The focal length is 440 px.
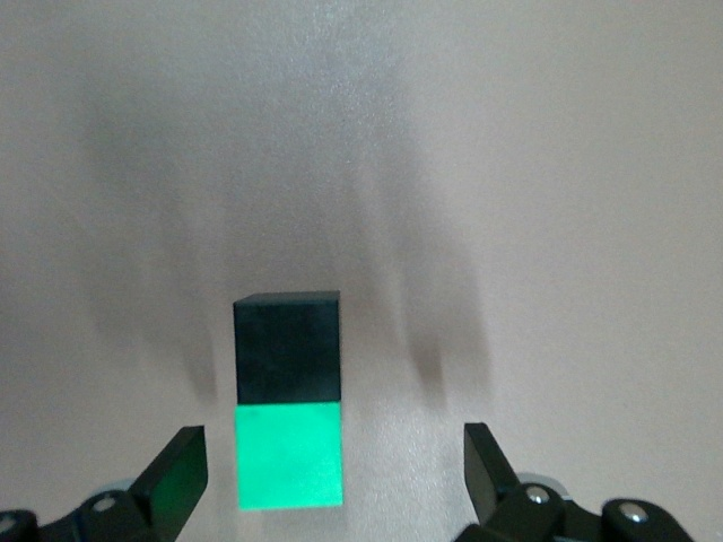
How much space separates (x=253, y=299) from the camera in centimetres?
15.3

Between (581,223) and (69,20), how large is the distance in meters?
0.22

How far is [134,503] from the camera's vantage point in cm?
10.5

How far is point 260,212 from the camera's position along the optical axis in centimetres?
17.6

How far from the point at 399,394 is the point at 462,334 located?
0.117 ft

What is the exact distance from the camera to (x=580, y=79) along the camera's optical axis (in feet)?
0.59

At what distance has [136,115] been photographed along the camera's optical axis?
0.17 m

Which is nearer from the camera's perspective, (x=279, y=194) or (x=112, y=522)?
(x=112, y=522)

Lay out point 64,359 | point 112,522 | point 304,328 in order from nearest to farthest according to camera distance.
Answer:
point 112,522
point 304,328
point 64,359

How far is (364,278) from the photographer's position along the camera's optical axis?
0.582ft

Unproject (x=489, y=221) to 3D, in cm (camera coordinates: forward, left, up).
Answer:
(17.9, -5.1, 2.1)

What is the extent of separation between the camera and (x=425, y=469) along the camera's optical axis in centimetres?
17.9

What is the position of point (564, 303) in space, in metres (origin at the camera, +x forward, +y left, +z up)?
(0.180, -0.083, -0.013)

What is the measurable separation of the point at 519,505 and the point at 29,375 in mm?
185

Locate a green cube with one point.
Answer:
(289, 456)

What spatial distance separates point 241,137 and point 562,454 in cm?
18.6

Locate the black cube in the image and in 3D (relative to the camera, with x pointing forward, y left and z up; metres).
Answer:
[287, 347], at (0.142, 0.025, -0.024)

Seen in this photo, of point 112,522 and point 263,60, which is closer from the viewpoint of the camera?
point 112,522

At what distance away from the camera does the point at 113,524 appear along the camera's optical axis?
0.10 meters
